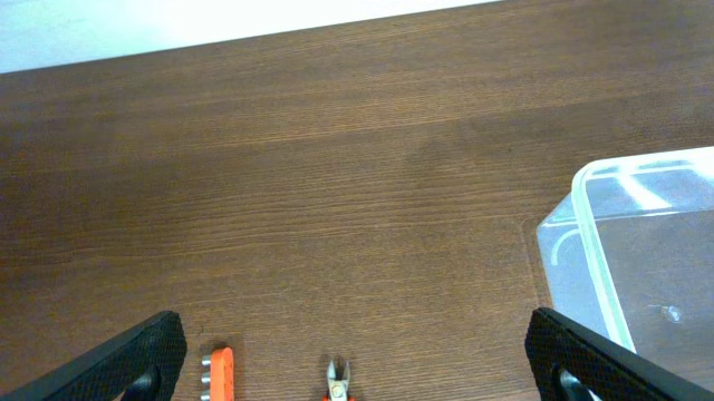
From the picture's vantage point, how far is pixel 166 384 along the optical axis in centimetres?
8.6

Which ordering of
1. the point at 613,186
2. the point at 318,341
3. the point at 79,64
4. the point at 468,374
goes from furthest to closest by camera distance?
the point at 79,64 > the point at 318,341 > the point at 468,374 > the point at 613,186

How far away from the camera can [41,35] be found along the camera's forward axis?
39.7cm

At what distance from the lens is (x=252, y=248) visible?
0.328 meters

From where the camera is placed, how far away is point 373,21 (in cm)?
40.9

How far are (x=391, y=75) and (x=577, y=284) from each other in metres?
0.259

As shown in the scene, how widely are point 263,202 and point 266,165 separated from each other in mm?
39

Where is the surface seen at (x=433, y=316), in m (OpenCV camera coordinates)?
(0.061, 0.093, 0.291)

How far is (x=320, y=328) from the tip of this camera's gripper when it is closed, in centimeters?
21.6

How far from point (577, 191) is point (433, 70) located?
0.216 metres

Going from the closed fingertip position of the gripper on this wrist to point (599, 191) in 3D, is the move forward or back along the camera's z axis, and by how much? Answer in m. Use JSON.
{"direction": "forward", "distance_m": 0.138}

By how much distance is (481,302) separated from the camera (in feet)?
0.955

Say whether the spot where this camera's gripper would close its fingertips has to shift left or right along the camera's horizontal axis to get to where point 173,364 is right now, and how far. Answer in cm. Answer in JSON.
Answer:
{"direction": "left", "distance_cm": 4.5}

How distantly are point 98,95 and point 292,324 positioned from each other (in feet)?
1.159

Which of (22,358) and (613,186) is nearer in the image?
(613,186)

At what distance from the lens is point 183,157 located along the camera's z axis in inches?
14.62

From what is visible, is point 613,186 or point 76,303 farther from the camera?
point 76,303

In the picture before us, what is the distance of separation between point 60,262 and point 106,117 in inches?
6.43

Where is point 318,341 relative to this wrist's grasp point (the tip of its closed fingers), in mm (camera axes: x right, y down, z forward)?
(-31, 80, 199)

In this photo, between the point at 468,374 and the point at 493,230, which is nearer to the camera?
the point at 468,374

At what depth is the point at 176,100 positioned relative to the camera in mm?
399

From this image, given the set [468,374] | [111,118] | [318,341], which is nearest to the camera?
[468,374]

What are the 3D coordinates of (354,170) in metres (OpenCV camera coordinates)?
(-0.004, -0.029, 0.344)

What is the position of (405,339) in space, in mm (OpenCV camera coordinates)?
(38, 110, 288)

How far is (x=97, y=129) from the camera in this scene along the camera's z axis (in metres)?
0.397

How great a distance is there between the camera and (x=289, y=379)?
28.6 cm

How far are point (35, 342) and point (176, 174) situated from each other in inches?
7.50
